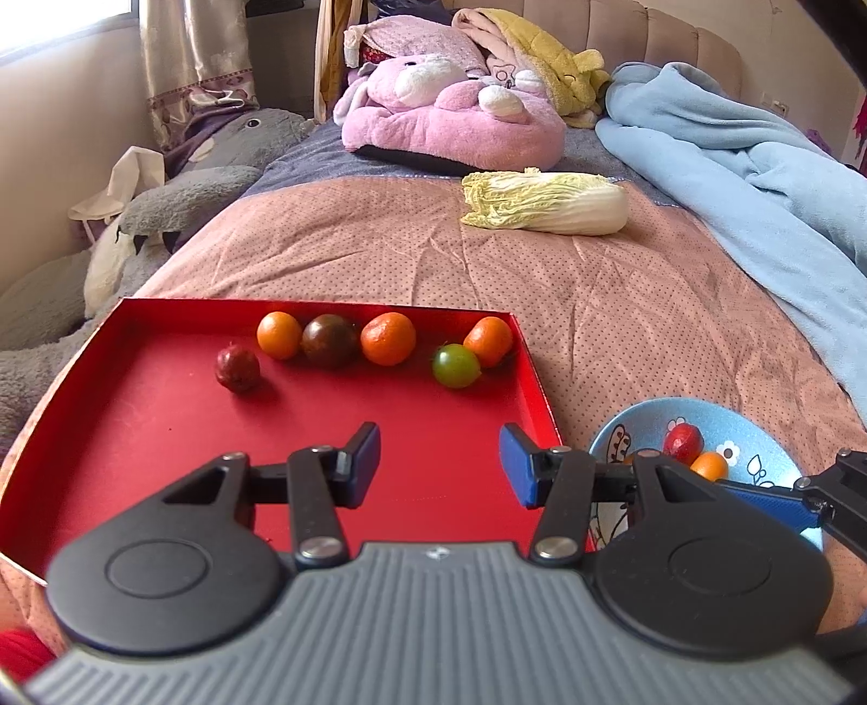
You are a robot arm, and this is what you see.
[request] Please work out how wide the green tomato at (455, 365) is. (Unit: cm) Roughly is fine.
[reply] 3
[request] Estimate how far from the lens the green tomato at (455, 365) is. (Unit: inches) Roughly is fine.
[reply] 11
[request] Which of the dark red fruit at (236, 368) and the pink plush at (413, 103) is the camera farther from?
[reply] pink plush
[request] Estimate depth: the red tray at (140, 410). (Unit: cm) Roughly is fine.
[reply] 22
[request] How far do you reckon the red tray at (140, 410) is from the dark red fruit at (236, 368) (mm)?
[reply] 88
